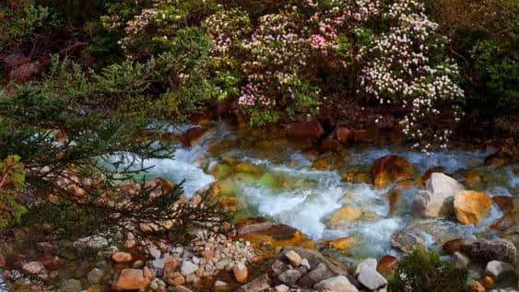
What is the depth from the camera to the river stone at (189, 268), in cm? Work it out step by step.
Edge pixels: (180, 268), (198, 268)
Physical span parallel to the image plane ~ 20.2 cm
Span in the image = 198 - 180 = 18 px
Focal length ~ 590 px
Depth = focal length * physical span / span in the image = 590 * 20.2 / 18 = 662.1 cm
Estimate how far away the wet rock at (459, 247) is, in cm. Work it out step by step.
Edge pixels: (442, 247), (471, 244)
Physical span parallel to the image plane ~ 34.1 cm
Span in the image = sqrt((471 - 442)**2 + (247 - 244)**2) = 29 px
Depth = focal length * physical span / span in the image = 590 * 34.1 / 29 = 693.8 cm
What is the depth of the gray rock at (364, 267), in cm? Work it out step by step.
Edge pixels: (355, 267), (377, 264)
Physical span parallel to the image plane ~ 24.3 cm
Span in the image = sqrt((377 - 355)**2 + (267 - 264)**2) = 22 px
Depth = focal length * physical span / span in the image = 590 * 24.3 / 22 = 651.7 cm
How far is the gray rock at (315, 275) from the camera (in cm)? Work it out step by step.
Edge pixels: (298, 284), (329, 268)
Physical span parallel to the image plane ~ 37.3 cm
Span in the image = sqrt((329 - 298)**2 + (284 - 268)**2) = 35 px
Depth = focal length * physical span / span in the image = 590 * 37.3 / 35 = 628.8 cm
